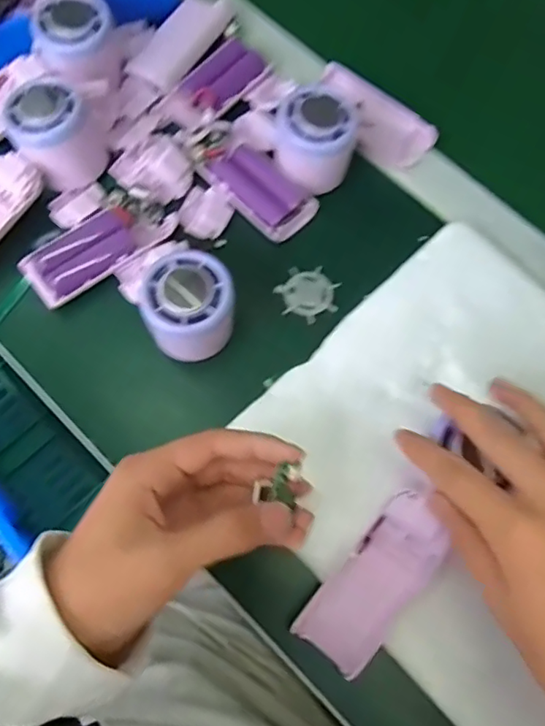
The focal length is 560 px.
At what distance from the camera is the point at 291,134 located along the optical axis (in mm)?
381

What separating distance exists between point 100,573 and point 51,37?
365 mm

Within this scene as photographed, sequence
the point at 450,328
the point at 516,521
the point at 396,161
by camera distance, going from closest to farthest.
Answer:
the point at 516,521 < the point at 450,328 < the point at 396,161

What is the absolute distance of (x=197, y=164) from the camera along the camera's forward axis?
409mm

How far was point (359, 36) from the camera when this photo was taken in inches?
30.81

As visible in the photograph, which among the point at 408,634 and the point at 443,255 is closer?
the point at 408,634

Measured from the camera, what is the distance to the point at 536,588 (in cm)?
22.9

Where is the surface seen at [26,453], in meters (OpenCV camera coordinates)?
(-0.306, 0.112, 0.693)

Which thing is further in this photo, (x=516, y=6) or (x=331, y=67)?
(x=516, y=6)

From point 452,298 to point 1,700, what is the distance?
34.1 cm

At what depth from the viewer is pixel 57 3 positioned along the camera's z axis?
0.399 m

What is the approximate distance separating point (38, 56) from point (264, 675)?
51.5 cm

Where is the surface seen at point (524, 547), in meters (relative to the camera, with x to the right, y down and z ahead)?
(0.105, 0.077, 0.233)

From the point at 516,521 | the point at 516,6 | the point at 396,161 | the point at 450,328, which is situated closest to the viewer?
the point at 516,521

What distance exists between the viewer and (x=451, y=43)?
32.10 inches

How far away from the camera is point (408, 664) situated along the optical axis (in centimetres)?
31.1

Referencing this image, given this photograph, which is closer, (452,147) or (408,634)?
(408,634)

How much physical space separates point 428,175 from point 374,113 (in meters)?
0.071

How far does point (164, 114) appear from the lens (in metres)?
0.429

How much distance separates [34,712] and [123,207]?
299 mm

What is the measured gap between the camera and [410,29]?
31.25 inches

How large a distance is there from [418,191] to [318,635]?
1.016ft

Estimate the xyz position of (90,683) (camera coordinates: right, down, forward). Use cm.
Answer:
(-8.3, 14.6, 25.5)
